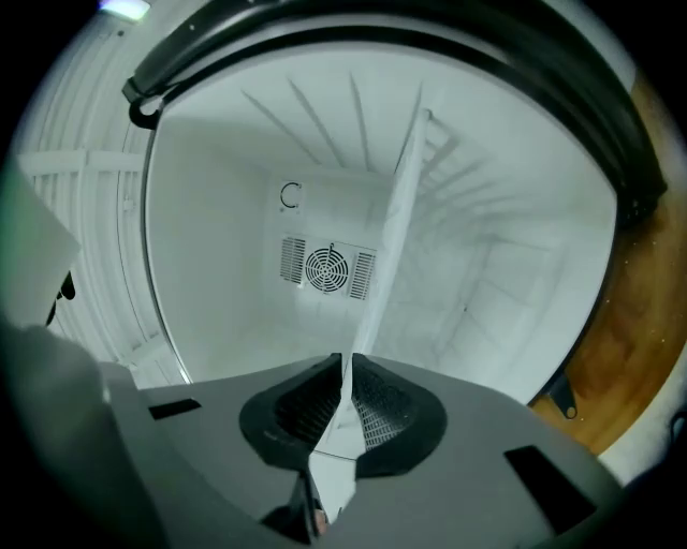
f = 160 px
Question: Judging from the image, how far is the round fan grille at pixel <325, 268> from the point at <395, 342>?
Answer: 20 centimetres

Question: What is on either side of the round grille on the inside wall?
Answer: slotted vents

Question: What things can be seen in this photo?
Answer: white box interior, fan grille, slotted vents, white divider, gripper, wooden surface

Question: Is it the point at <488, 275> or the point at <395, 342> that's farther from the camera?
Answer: the point at <395, 342>

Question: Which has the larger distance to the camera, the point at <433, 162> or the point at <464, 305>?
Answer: the point at <464, 305>

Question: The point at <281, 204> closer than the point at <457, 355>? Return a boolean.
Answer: false

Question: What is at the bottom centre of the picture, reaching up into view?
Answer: a gripper with dark, textured fingers

